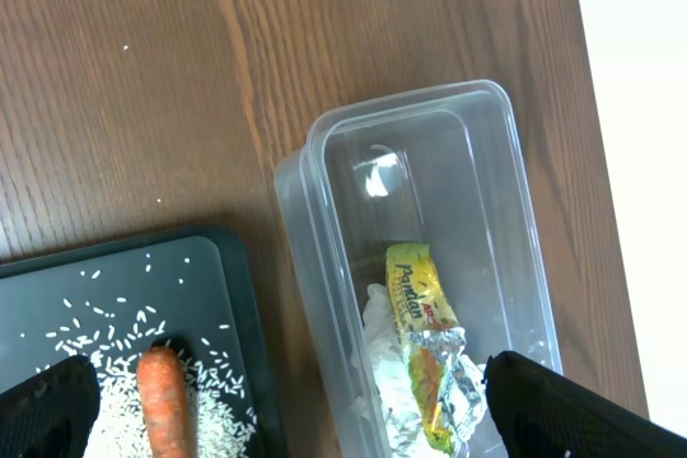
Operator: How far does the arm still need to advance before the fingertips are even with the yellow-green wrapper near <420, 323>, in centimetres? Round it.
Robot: 17 cm.
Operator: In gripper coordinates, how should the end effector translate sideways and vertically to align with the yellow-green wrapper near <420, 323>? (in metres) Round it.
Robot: Right by 0.10 m, down by 0.12 m.
